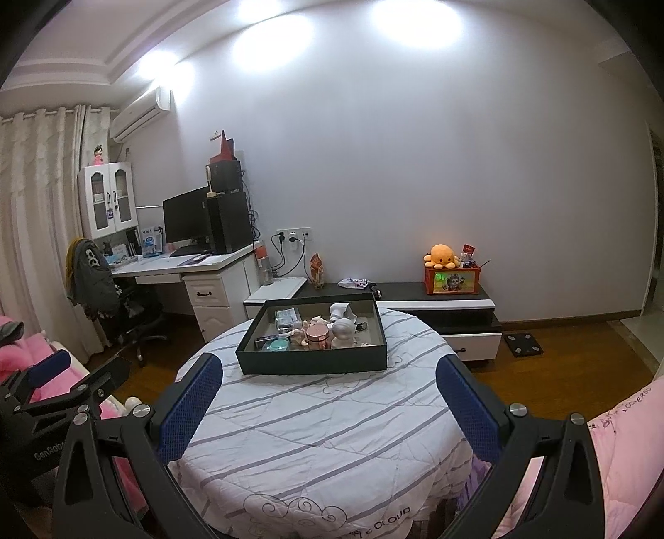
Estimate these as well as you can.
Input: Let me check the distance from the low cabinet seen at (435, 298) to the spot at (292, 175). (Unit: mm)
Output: They're about 1162 millimeters apart.
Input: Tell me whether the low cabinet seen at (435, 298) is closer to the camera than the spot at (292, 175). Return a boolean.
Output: True
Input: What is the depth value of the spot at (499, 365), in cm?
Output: Looks like 123.8 centimeters.
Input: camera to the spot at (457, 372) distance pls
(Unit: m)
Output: The spot at (457, 372) sits about 0.087 meters away.
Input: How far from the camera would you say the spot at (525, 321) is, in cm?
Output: Maybe 148.9 centimeters.
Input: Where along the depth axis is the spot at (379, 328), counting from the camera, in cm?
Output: Around 49.2 centimeters.
